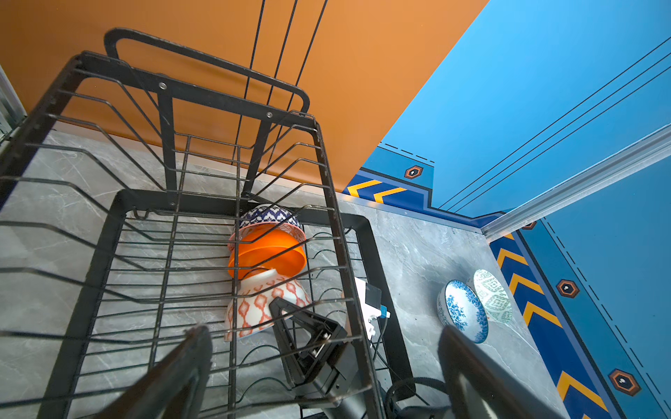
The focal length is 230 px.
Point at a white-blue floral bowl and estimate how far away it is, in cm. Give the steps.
Location: (462, 313)
Endpoints: (439, 294), (488, 323)
Span in pixels = sqrt((488 - 439)^2 + (323 - 294)^2) = 57 px
True span ≈ 12.8 cm
Distance = focal length * true span / span in pixels = 230 * 12.8 / 57 = 51.6 cm
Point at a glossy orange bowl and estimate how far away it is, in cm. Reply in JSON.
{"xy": [255, 252], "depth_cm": 32.7}
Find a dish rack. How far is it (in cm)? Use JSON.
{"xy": [117, 223], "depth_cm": 31.5}
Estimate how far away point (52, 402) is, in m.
0.211
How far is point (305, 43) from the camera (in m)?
0.341
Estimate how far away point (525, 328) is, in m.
0.641
